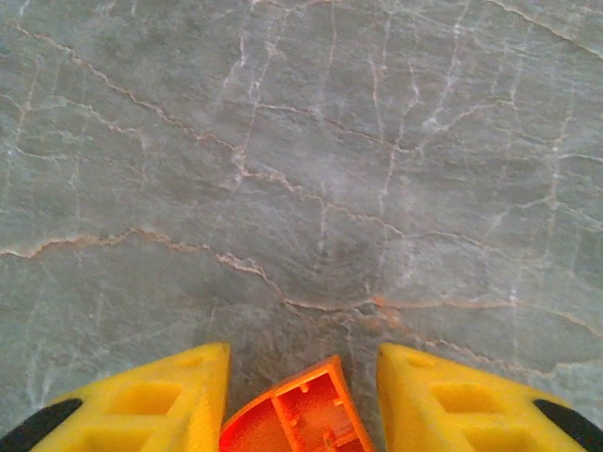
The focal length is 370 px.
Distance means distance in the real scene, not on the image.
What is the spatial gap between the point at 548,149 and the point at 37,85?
16.0cm

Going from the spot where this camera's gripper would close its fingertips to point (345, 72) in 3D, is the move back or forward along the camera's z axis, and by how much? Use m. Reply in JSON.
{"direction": "forward", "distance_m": 0.019}

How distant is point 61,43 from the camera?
12.1 centimetres

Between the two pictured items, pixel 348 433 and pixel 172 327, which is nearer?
pixel 348 433

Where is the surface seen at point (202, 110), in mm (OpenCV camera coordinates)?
(-32, -35, 114)

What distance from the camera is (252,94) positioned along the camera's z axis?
0.113 m

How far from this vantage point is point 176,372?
74mm

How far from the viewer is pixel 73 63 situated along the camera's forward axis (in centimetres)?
12.0

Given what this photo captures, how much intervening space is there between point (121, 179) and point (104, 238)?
0.019 m

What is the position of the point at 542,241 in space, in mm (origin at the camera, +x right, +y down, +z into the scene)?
(65, 5, 101)

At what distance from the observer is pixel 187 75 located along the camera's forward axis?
0.116 meters

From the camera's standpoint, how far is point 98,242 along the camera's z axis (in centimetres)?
11.0

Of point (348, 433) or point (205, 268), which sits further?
point (205, 268)

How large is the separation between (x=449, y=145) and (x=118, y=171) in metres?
0.100

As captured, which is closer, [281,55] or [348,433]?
[348,433]

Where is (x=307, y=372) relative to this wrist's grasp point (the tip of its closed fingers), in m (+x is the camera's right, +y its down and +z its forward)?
(0.000, 0.000, -0.006)

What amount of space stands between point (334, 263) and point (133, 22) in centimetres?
10.2

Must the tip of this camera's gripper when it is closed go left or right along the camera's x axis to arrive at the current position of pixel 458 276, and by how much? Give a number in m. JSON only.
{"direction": "right", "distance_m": 0.042}

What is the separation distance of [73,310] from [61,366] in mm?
16

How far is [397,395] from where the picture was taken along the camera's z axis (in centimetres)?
7.6

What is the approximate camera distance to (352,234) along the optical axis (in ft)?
0.345

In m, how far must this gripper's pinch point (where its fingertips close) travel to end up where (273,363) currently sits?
0.013

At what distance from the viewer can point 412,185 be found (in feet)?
0.347

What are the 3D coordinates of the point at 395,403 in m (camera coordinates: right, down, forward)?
(0.019, 0.038, 0.077)

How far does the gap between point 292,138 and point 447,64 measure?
0.170ft
